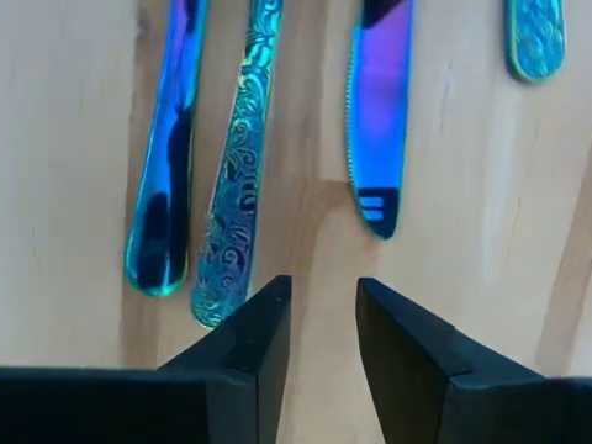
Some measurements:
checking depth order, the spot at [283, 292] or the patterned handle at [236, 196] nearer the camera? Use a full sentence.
Of the spot at [283, 292] and the patterned handle at [236, 196], the lower depth value goes to the spot at [283, 292].
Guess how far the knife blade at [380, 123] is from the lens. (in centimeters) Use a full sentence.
The camera sees the knife blade at [380, 123] at a depth of 13.4 cm.
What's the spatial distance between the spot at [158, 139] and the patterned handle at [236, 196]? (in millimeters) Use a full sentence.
The distance from the spot at [158, 139] to the patterned handle at [236, 196] is 31 mm.
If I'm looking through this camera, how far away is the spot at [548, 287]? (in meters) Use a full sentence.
Relative to the camera, the spot at [548, 287] sits at a depth of 0.151 m.
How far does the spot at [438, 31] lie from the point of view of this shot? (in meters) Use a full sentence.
From the viewpoint of this photo, the spot at [438, 31] is 0.134 m away.
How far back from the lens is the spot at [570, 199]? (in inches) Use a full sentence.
From the lens, the spot at [570, 199] is about 5.8 in away.
